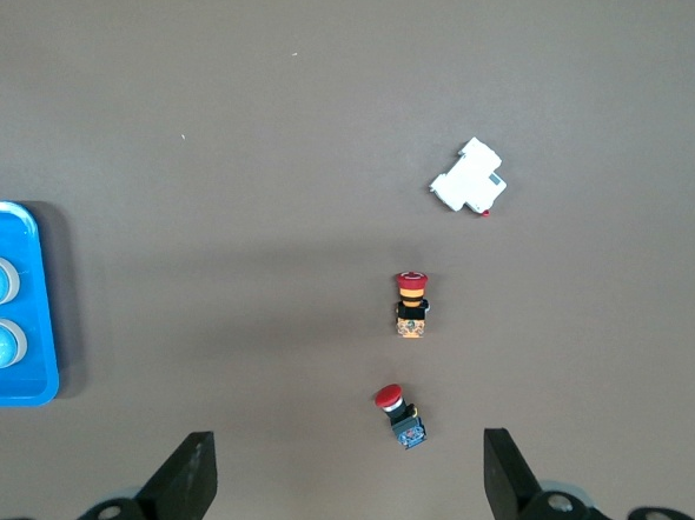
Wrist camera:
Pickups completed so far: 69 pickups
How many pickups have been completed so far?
69 pickups.
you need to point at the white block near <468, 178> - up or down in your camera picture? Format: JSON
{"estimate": "up"}
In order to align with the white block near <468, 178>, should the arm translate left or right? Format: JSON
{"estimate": "right"}
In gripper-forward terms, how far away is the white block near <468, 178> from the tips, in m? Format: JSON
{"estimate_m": 0.371}
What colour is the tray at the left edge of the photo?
The tray is bright blue.
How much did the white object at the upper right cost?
I can't tell its price from the photo.
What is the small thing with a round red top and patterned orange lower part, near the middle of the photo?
It looks like a small toy figure lying on the surface.
